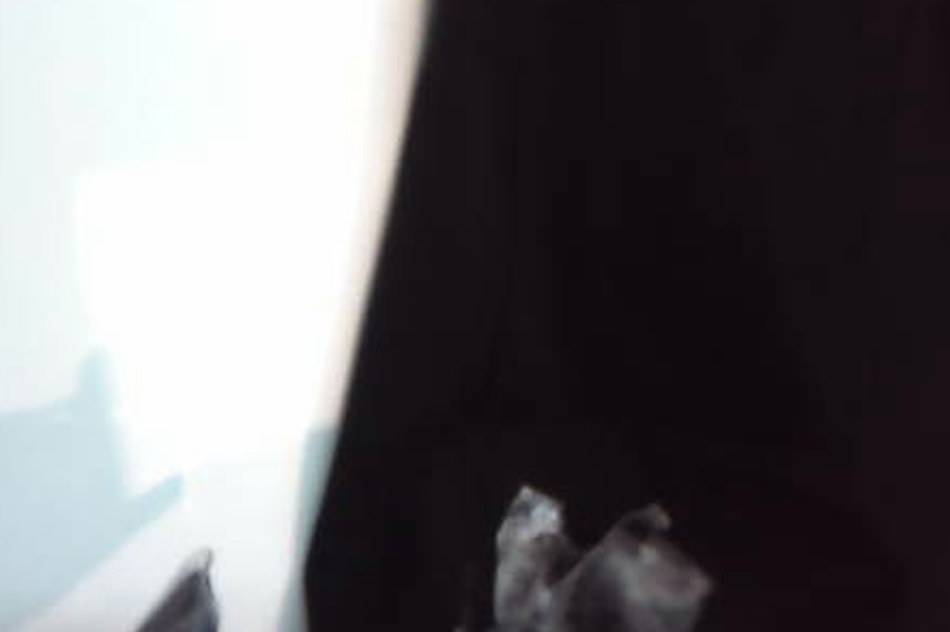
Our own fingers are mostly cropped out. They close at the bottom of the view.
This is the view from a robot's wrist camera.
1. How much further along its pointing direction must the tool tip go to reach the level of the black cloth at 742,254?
8.7 centimeters
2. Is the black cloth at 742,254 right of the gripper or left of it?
right
